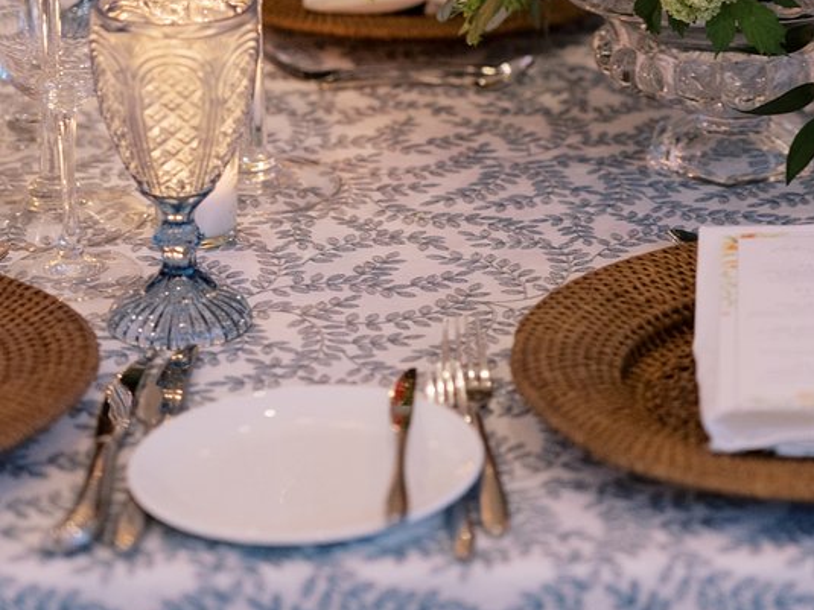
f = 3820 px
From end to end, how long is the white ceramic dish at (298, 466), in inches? Around 6.7in
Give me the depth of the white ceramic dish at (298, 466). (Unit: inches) Around 73.6in
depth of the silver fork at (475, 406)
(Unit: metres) Around 1.922m
